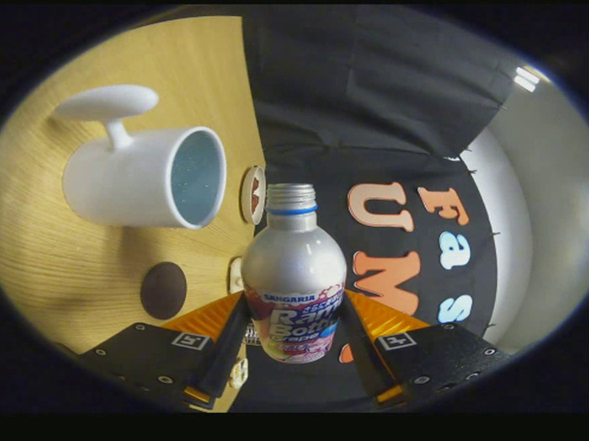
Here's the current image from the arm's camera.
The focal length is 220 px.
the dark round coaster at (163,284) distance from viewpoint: 21.7 cm
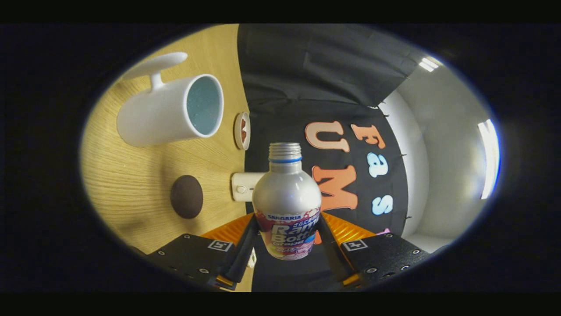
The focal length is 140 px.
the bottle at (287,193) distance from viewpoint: 10.5 cm
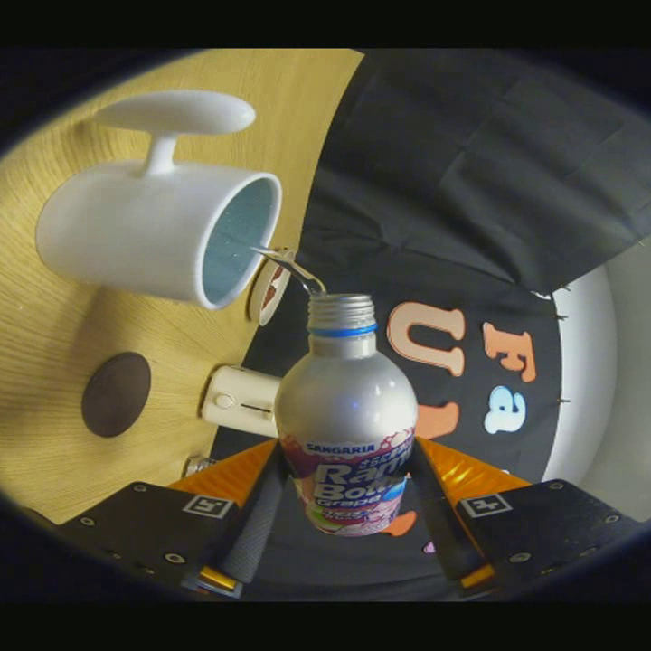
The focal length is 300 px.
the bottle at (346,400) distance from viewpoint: 10.5 cm
